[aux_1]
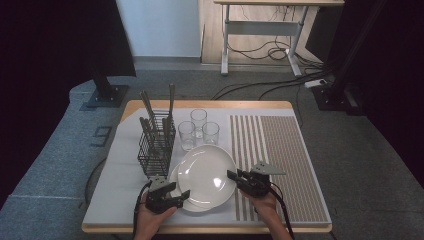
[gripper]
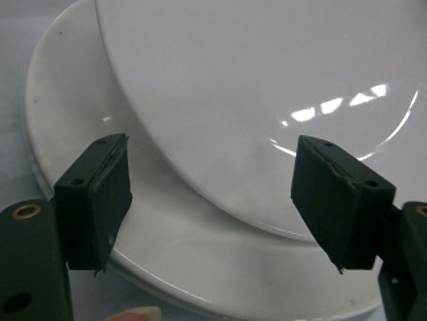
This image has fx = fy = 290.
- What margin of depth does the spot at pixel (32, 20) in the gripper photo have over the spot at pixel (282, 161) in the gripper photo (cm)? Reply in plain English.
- The spot at pixel (32, 20) in the gripper photo is 3.3 cm farther back.
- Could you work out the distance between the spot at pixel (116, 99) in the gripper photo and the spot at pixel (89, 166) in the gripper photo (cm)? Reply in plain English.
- Roughly 8.0 cm in a straight line.
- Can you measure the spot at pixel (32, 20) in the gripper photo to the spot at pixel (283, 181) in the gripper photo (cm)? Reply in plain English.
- Just about 16.4 cm.
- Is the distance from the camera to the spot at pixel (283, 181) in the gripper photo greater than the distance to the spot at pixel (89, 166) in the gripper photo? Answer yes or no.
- Yes
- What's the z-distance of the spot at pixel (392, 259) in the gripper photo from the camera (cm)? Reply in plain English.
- It's 6.7 cm away.
